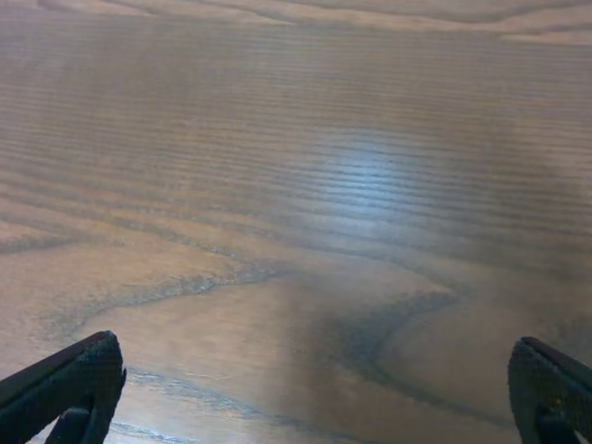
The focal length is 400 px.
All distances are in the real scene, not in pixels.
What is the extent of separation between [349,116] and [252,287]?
0.115 m

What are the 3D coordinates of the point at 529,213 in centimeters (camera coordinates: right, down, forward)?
(11.7, -0.4, 19.6)

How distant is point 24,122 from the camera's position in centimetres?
25.5

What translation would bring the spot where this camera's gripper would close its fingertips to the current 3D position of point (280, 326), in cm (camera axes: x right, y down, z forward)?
(-1.0, 1.3, 8.7)

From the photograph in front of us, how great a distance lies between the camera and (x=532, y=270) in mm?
182

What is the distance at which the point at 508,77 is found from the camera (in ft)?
0.779

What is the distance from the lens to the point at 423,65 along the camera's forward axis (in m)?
0.248

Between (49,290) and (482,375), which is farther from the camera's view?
(49,290)

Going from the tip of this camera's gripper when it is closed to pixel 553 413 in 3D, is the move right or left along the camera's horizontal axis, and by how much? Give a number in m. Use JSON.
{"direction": "right", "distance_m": 0.048}

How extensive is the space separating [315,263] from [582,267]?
0.125 metres

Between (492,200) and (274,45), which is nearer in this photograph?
(492,200)

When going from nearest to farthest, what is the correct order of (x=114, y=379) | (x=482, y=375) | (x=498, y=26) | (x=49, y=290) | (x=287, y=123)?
1. (x=114, y=379)
2. (x=482, y=375)
3. (x=49, y=290)
4. (x=287, y=123)
5. (x=498, y=26)

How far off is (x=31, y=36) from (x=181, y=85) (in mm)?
133

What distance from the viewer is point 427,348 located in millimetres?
171

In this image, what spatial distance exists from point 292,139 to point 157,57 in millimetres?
120

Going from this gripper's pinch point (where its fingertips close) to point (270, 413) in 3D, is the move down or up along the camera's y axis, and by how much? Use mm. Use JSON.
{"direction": "down", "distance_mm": 45}

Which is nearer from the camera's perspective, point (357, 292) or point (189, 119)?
point (357, 292)

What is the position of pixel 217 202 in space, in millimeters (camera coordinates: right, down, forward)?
(-42, -10, 215)

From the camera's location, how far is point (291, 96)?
0.806ft

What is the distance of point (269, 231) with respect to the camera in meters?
0.205

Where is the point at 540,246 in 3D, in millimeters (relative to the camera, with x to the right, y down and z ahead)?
(118, 12, 187)

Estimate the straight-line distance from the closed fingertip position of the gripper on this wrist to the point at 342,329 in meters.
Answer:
0.086

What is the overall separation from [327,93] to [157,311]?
0.157 metres

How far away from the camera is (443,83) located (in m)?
0.240

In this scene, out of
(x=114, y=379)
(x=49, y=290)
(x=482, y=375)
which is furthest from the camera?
(x=49, y=290)

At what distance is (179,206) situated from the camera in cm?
21.6

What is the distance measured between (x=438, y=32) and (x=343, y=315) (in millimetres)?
199
